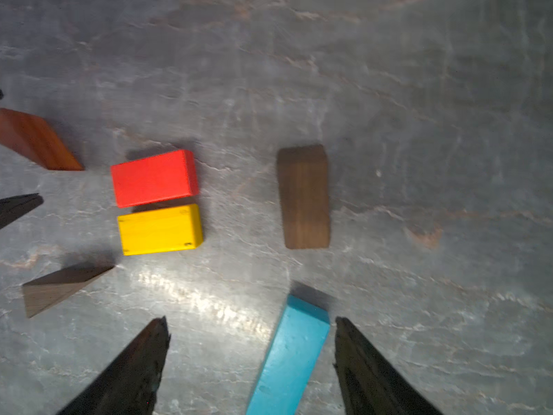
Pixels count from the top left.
sideways and vertical correction to aim the gripper at the teal bar at pixel (294,355)? Give it in metres.
0.031 metres to the right; 0.062 metres down

Please estimate how far the brown block at pixel (304,196) lies ahead of the gripper tips along its pointing axis. Give it in metres.
0.066 metres

To line the hand up with the brown block at pixel (304,196), how far left or right, and how far up or down? Give it in metres.
0.035 metres to the right; 0.028 metres up

How deep is the teal bar at pixel (294,355) relative to the fingertips, in the gripper's pointing direction? Give it in metres.
0.032 metres

